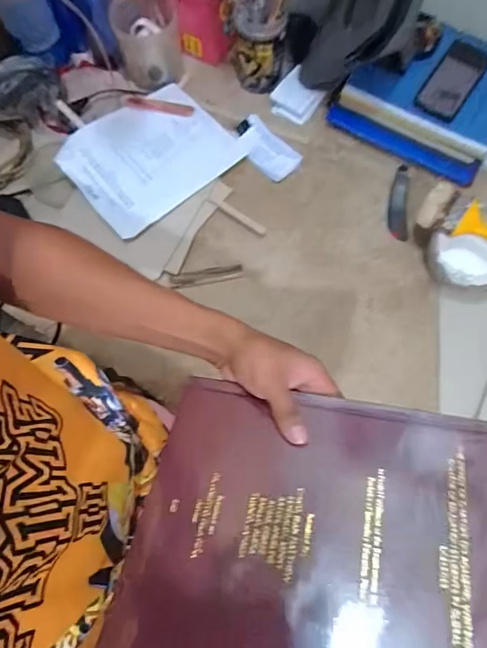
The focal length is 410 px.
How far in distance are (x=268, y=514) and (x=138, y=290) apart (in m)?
0.227

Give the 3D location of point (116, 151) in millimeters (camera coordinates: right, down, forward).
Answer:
(-225, -306, 762)

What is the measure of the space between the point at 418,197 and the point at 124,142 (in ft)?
1.758

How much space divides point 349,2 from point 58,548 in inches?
34.06

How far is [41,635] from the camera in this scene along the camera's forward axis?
0.287 m

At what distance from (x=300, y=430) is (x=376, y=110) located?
67.1cm

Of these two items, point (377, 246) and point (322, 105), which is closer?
point (377, 246)

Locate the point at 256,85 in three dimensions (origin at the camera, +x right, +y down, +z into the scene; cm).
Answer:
(2.6, -45.9, 81.8)

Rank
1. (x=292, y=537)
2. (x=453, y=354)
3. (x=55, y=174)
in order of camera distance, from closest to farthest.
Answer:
(x=292, y=537), (x=453, y=354), (x=55, y=174)

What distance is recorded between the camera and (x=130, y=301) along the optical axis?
38.8 cm

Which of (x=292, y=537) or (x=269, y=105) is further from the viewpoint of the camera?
(x=269, y=105)

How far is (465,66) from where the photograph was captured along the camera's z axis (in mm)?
780

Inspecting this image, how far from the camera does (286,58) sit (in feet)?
2.599

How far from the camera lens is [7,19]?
0.724m

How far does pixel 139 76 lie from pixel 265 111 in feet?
0.859

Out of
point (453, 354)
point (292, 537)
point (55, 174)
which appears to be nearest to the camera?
point (292, 537)

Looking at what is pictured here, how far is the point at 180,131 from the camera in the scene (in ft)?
2.593

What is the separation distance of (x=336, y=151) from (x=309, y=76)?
0.156 m

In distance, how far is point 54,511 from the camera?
28.1 cm

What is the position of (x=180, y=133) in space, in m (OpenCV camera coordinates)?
(-0.116, -0.353, 0.789)

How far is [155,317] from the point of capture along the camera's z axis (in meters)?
0.385

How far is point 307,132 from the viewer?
796mm
